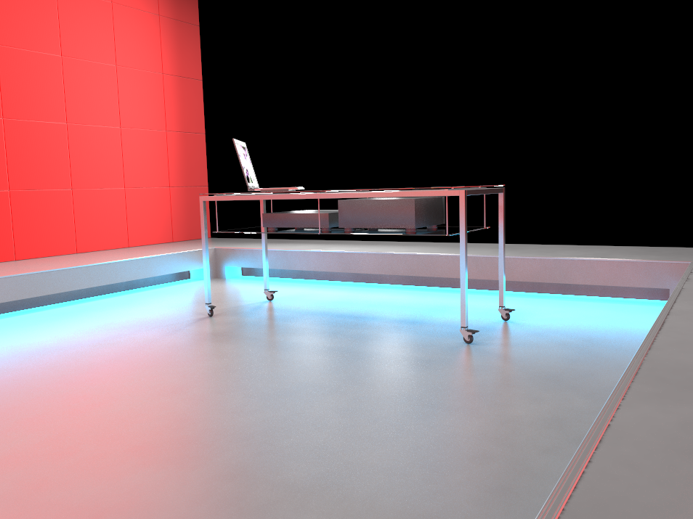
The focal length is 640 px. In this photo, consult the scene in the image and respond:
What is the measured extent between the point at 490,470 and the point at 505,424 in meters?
0.32

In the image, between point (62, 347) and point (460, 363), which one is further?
point (62, 347)

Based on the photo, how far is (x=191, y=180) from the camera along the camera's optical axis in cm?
605

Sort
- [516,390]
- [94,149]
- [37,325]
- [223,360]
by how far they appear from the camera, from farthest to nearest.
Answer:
[94,149] → [37,325] → [223,360] → [516,390]

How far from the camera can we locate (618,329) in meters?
3.02

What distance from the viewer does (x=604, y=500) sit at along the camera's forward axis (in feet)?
2.98

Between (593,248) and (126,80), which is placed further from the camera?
(126,80)

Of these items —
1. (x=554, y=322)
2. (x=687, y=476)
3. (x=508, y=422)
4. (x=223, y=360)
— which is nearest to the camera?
(x=687, y=476)

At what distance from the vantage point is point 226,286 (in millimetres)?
4766

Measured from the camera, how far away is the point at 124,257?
462cm

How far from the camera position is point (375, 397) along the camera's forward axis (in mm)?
2152

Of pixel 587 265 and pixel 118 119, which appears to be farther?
pixel 118 119

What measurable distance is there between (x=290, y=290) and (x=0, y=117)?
2350 millimetres

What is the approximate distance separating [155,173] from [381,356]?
12.1 feet

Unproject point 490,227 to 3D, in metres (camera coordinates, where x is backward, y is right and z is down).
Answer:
(-4.81, 1.08, -0.24)

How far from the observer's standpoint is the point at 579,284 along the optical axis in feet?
12.3

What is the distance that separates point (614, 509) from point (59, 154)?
16.0 ft

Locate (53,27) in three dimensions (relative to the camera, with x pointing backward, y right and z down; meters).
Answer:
(-4.80, -2.18, -1.72)

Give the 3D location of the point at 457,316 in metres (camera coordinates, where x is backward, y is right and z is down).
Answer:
(-3.42, 0.59, 0.30)

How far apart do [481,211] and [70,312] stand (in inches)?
115

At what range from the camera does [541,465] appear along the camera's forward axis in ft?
5.23

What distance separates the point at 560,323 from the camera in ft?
10.4

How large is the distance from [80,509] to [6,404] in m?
0.94
